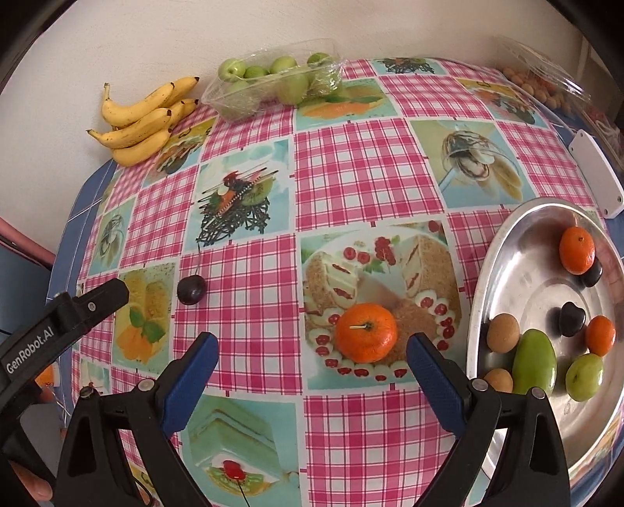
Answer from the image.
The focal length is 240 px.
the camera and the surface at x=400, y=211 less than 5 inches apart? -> no
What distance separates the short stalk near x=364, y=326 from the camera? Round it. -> 5 inches
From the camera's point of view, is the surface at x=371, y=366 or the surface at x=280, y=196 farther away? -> the surface at x=280, y=196
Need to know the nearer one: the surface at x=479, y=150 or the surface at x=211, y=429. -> the surface at x=211, y=429
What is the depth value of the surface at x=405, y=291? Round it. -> 6 inches
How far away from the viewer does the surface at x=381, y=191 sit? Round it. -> 7 inches
